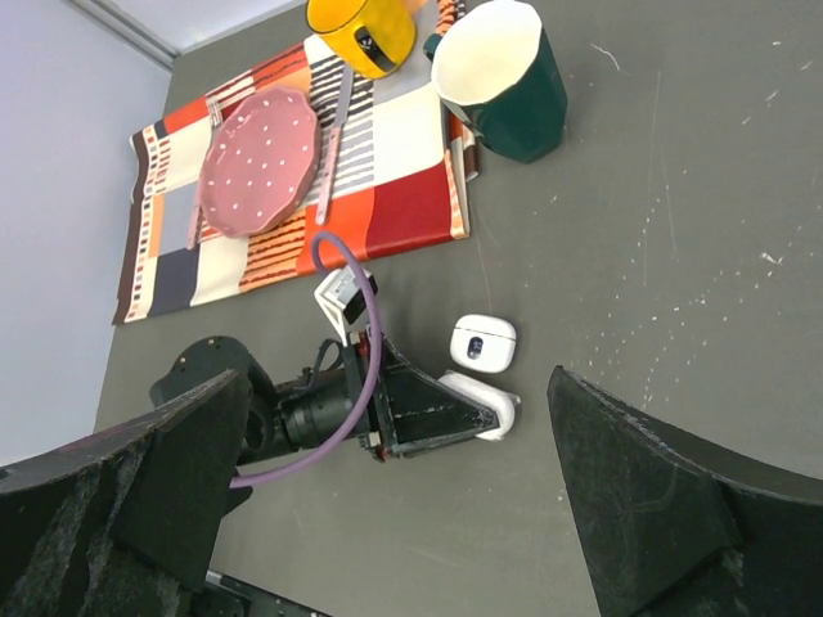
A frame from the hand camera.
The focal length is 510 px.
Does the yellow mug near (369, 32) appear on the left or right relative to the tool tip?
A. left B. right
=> A.
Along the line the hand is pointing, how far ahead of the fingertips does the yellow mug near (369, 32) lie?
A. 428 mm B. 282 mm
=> A.
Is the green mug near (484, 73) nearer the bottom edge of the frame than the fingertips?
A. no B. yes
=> A.
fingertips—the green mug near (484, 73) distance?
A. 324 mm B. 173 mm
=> A.
